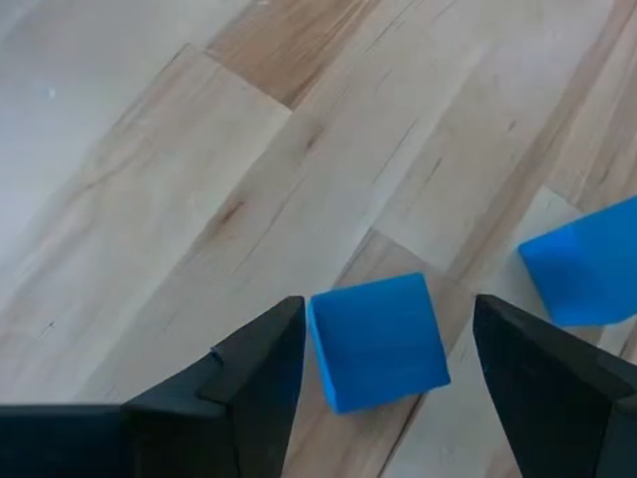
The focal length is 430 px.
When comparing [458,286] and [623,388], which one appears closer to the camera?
[623,388]

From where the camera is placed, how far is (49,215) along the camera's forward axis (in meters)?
0.138

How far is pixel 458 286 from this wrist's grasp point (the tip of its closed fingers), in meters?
0.043

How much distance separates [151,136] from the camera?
5.73 inches

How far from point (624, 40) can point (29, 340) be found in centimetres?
24.1

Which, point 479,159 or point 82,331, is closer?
point 82,331

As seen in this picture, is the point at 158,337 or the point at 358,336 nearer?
the point at 358,336

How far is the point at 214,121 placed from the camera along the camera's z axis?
0.486ft

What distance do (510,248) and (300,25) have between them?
0.110 meters

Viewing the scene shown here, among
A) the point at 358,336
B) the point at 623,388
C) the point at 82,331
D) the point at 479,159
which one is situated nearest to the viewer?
the point at 623,388

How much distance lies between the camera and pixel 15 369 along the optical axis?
12.8cm

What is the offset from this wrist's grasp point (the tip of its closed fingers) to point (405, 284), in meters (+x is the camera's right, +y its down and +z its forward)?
(0.003, -0.008, 0.001)

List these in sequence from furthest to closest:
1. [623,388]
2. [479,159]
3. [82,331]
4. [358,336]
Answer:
[479,159] → [82,331] → [358,336] → [623,388]

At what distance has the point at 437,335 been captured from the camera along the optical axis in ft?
0.348

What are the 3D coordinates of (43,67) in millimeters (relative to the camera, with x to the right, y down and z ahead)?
(-90, -56, 148)

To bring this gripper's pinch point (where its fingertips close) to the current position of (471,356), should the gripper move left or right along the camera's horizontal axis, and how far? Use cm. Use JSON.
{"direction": "right", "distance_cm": 3.0}

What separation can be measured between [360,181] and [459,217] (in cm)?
3.7

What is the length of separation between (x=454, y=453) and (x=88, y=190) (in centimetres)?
14.1

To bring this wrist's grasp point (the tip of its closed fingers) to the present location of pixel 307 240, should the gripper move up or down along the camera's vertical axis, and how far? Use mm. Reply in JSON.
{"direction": "up", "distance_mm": 19}

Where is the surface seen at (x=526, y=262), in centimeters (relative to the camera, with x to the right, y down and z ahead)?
(7.2, 0.8, 14.2)

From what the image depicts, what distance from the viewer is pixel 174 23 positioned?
155mm

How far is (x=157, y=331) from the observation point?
5.20 inches

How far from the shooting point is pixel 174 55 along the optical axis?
153 millimetres

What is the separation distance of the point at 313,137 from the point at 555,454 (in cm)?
11.5

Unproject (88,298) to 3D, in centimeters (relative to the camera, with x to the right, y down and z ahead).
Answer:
(-6.8, 1.8, 13.3)

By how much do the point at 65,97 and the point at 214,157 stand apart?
5.1 cm

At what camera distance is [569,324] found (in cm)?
13.1
